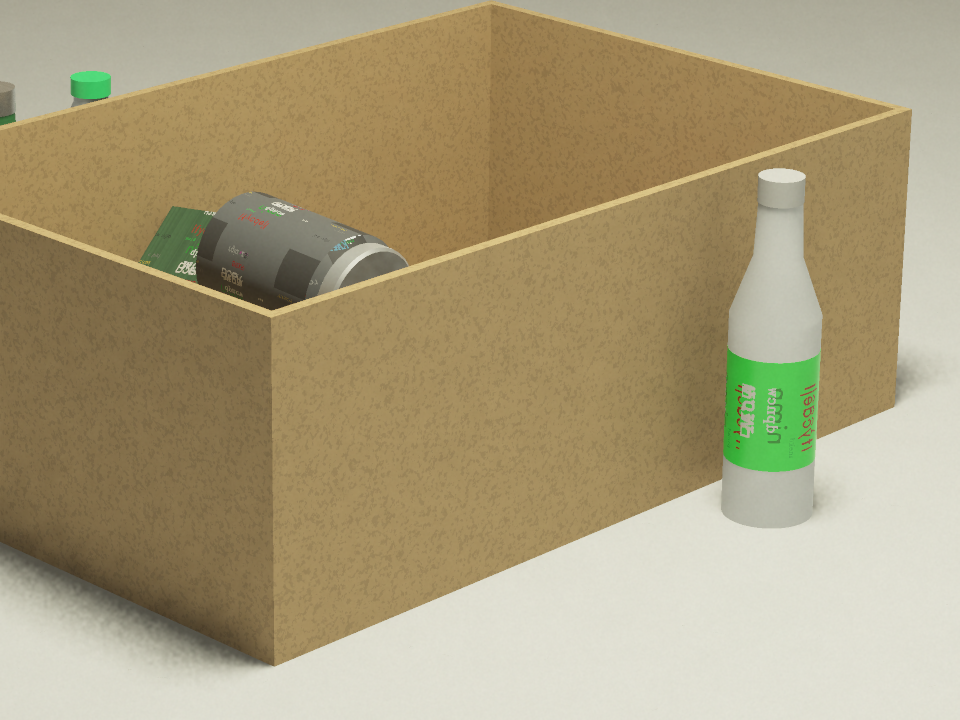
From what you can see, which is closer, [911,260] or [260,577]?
[260,577]

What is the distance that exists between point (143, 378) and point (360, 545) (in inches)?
6.45

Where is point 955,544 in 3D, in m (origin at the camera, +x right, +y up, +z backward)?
(0.306, -0.119, -2.229)

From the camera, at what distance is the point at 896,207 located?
2393mm

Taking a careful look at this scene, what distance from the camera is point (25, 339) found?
7.023 ft

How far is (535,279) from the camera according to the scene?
6.993 ft

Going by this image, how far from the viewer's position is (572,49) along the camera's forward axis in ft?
8.454

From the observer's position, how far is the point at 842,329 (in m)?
2.384

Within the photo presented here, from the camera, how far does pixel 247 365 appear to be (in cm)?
199.6

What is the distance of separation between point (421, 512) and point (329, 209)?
494mm

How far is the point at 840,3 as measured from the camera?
137.66 inches

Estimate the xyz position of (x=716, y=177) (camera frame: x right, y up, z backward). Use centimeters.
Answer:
(15.3, 11.8, -223.7)

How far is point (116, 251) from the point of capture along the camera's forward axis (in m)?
2.408

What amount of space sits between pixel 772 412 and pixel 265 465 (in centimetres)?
37.9

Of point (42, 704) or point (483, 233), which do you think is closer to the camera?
point (42, 704)

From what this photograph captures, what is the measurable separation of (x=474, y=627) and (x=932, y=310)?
0.675 m

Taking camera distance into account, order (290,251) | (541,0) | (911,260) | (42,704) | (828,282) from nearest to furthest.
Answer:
(42,704) → (290,251) → (828,282) → (911,260) → (541,0)
